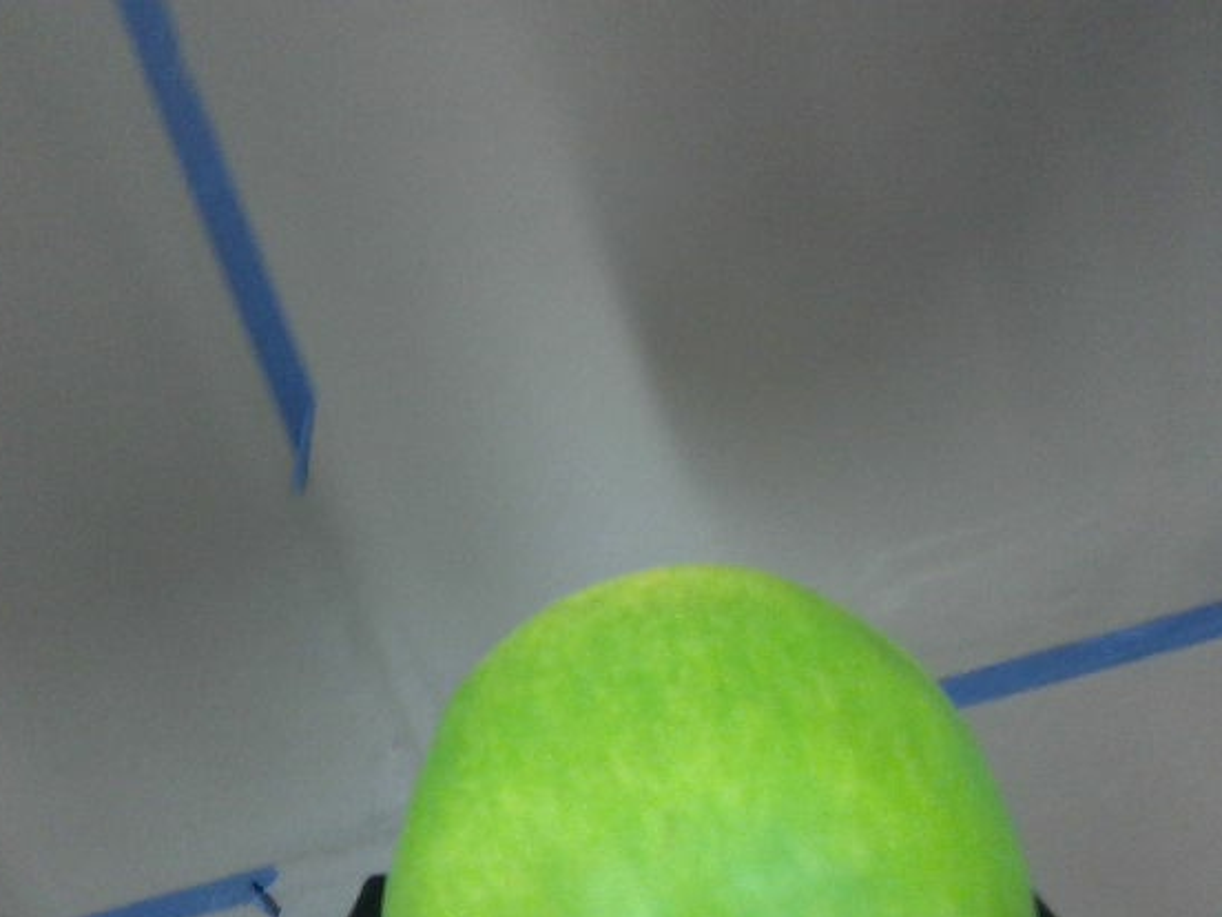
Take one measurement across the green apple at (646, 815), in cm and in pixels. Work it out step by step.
Physical span ≈ 8.6 cm
Opposite edges: (408, 815), (1008, 815)
Span in pixels = 1008 - 408 = 600 px
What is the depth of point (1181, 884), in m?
0.33
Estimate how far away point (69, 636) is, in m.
0.31
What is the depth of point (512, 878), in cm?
12.7
